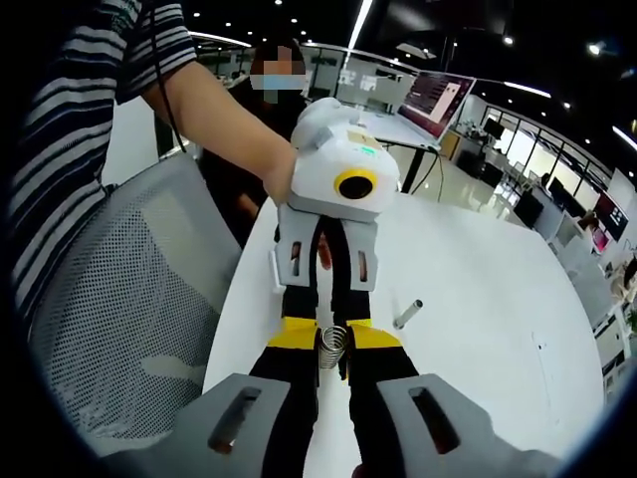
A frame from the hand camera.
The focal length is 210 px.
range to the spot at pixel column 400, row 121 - 65 centimeters
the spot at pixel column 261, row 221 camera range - 37 centimeters
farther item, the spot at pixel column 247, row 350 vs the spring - the spot at pixel column 247, row 350
